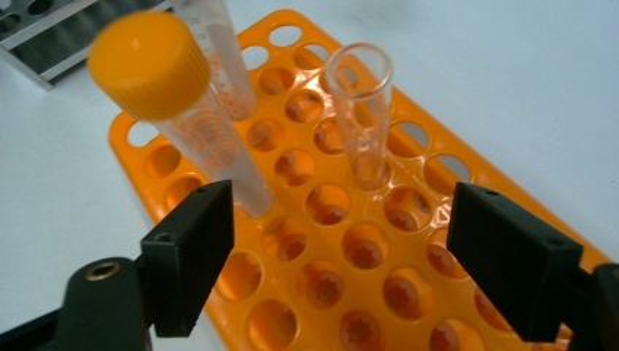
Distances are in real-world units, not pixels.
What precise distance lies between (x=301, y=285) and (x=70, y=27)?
257 millimetres

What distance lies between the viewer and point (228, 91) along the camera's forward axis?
13.4cm

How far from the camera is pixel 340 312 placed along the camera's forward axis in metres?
0.113

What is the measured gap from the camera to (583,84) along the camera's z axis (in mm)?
195

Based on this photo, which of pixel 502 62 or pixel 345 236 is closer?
pixel 345 236

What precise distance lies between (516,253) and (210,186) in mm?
73

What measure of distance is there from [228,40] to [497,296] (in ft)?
0.367

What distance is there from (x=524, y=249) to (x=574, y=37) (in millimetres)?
225

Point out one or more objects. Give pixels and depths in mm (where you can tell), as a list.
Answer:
- uncapped clear tube [364,110]
- orange-capped tube [184,103]: 60 mm

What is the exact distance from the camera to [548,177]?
173 mm

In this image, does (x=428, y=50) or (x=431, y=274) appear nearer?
(x=431, y=274)

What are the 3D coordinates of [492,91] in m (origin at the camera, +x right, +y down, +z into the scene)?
(0.116, -0.053, 0.200)

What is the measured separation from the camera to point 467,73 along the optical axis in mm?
208

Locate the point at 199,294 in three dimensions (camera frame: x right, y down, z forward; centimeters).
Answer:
(-2.4, 2.6, 6.9)

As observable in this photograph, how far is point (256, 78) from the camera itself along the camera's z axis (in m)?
0.161

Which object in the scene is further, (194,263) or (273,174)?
(273,174)

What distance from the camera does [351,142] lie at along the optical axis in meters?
0.093

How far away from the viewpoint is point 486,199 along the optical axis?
7.7cm
